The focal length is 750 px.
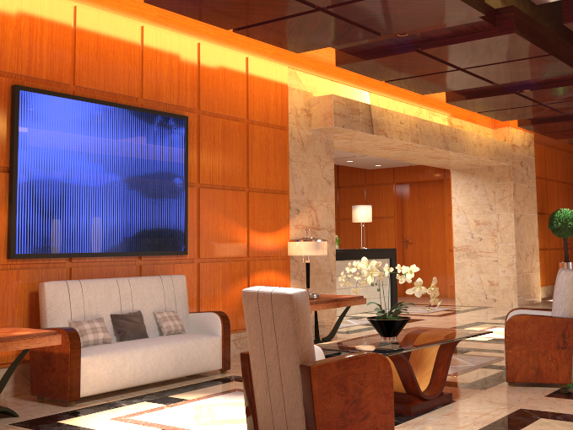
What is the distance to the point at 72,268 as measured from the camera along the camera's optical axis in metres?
6.78

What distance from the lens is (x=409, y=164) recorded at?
16.0 m

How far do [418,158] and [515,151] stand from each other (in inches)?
105

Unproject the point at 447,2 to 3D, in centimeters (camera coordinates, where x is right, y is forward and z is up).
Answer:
(140, 634, 184)

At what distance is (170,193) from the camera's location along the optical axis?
766 centimetres

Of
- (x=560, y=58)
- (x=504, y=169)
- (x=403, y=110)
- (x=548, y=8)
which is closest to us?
(x=560, y=58)

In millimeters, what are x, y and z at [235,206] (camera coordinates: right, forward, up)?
(-571, 8511, 104)

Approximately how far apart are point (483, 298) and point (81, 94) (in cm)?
1010

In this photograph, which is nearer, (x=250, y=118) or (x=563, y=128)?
(x=250, y=118)

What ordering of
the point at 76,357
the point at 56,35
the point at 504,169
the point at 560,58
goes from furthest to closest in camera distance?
the point at 504,169
the point at 560,58
the point at 56,35
the point at 76,357

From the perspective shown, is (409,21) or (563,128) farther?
(563,128)

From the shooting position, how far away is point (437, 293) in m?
5.45

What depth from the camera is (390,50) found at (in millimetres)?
8141

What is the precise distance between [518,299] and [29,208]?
413 inches

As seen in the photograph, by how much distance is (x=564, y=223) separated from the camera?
1578 cm

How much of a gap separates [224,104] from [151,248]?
1.95 metres

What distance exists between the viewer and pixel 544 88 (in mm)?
9952

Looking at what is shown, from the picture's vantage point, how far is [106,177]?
23.1 feet

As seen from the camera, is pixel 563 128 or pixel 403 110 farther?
pixel 563 128

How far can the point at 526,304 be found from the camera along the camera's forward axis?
14.6 meters

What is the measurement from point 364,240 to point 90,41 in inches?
466

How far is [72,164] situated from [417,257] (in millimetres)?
11951

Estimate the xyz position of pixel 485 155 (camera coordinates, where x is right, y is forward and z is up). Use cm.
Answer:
(362, 1342, 108)
